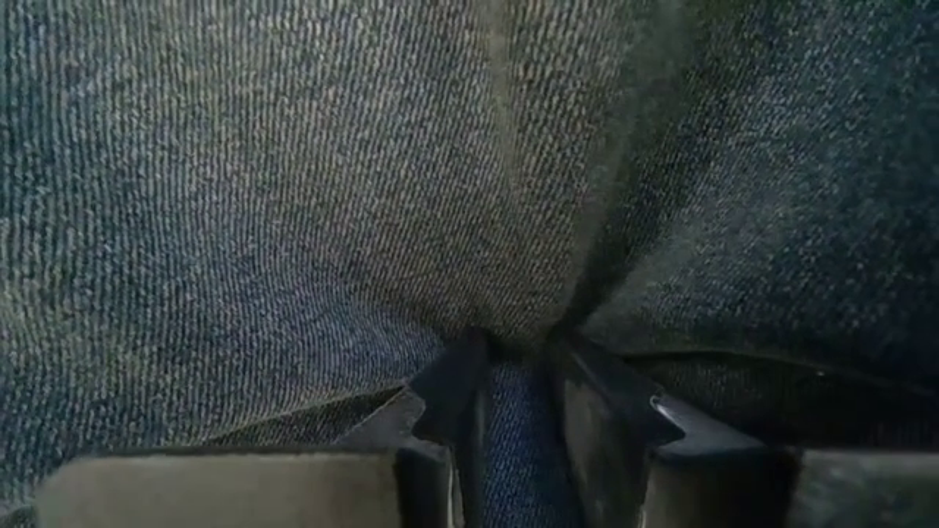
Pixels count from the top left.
Query: In the wrist image, what vertical offset does the cloth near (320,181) have from the end effector's pointing axis?
Result: 4.0 cm up.
Query: To center the gripper on the cloth, go left or right?
Result: Left.
